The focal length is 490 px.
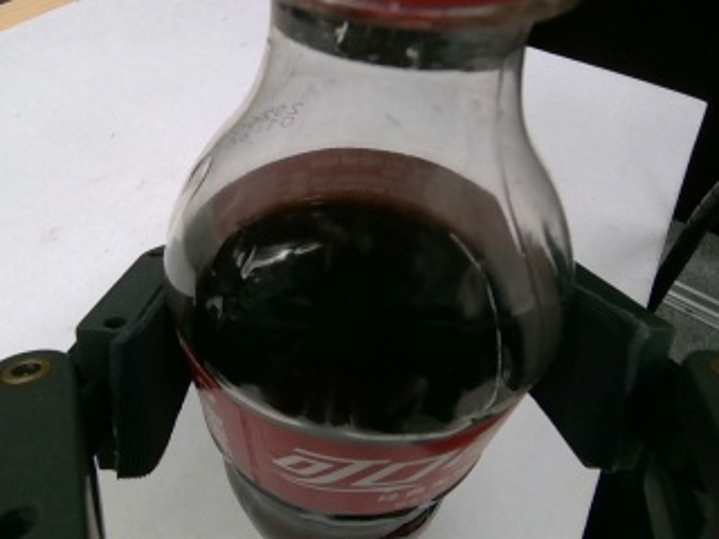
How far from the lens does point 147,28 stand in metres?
0.395

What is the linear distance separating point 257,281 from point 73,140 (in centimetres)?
29.3

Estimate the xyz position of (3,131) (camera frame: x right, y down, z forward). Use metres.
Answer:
(-0.229, -0.089, 0.292)

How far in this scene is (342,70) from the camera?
0.060 m

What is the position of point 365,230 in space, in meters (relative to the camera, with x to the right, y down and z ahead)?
(0.001, -0.005, 0.067)

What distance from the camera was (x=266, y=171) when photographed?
0.226 ft

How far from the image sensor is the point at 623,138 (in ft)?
1.181

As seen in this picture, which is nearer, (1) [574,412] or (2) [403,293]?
(2) [403,293]

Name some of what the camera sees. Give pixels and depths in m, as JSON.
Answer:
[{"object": "cola bottle", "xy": [367, 337], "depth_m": 0.068}]

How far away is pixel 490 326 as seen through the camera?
0.072m

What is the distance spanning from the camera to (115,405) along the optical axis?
0.072 metres

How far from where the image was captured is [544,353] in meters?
0.083

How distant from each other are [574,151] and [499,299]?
1.016 feet

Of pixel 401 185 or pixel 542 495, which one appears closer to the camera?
pixel 401 185

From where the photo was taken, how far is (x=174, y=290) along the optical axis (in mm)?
80

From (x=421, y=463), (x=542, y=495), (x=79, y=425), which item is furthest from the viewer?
(x=542, y=495)
